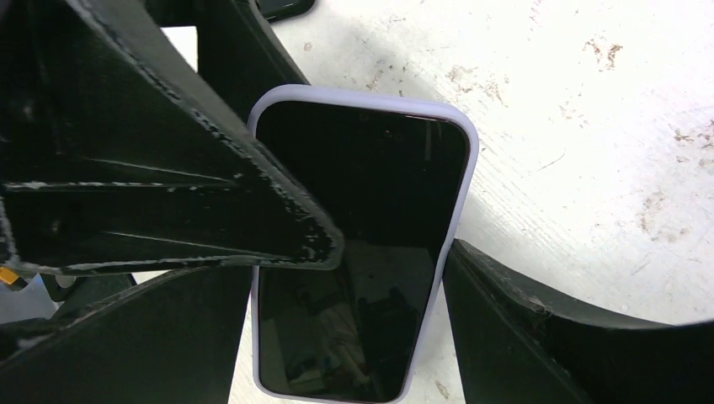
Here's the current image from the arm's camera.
- What's the distance to the point at (580, 177) from the camera position (cm)? Answer in a sentence.
- Its depth is about 19.6cm.
- What's the distance to the point at (112, 39) from the camera position (cm)? Answer in a sentence.
- Its depth is about 7.1cm.
- What's the distance to the point at (683, 225) from the camera position (cm)? Answer in a sentence.
- Its depth is about 17.8cm.
- What's the distance to the point at (180, 236) from the camera position (cm)? Answer in a sentence.
- Its depth is about 9.8cm.
- What's the distance to the point at (588, 119) from the camera position (cm)? Answer in a sentence.
- Its depth is about 19.7cm.
- What's the distance to the point at (687, 196) from the camera position (cm)? Answer in a sentence.
- Its depth is about 17.8cm.
- What's the depth of the point at (130, 269) in this frame (cm)? Tell me briefly.
- Around 9.3cm.
